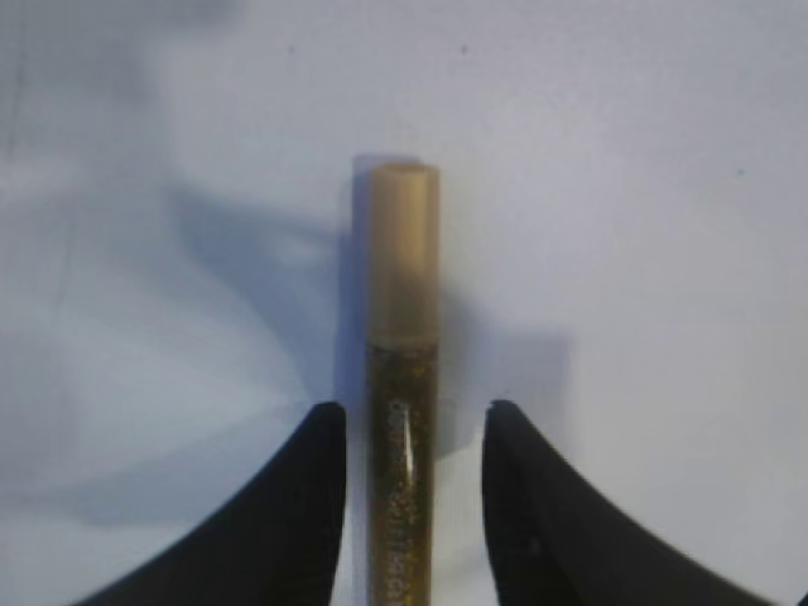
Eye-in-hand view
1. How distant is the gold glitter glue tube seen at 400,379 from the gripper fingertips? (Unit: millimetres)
18 millimetres
